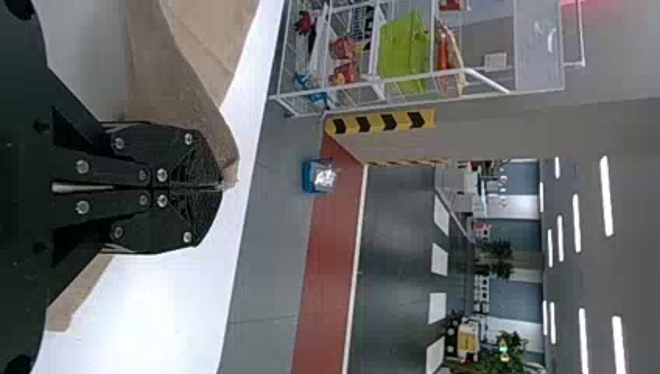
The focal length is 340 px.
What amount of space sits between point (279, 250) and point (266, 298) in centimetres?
28.0

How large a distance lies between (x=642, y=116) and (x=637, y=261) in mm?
3385

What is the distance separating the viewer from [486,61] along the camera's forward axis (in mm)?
2107

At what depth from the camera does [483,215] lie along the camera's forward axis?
11.604m

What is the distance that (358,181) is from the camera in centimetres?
312.9

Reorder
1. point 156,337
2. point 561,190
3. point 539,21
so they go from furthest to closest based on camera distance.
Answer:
point 561,190
point 539,21
point 156,337

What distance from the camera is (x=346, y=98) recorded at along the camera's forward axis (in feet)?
6.024

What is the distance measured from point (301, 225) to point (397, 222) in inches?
91.38

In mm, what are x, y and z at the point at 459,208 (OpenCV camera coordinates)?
(2983, 536, 8065)

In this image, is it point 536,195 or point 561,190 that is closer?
point 561,190

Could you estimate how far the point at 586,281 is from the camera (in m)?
6.493

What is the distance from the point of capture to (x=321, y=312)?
8.118 feet

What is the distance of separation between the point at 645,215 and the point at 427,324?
11.461ft

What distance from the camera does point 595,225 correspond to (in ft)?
19.378

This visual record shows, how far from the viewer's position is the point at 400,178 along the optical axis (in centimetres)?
442.1

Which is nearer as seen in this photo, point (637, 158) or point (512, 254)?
point (637, 158)

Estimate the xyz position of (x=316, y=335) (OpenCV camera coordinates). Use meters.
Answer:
(-0.131, 1.073, 2.407)

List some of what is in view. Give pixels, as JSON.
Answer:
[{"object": "towel", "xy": [176, 70]}]
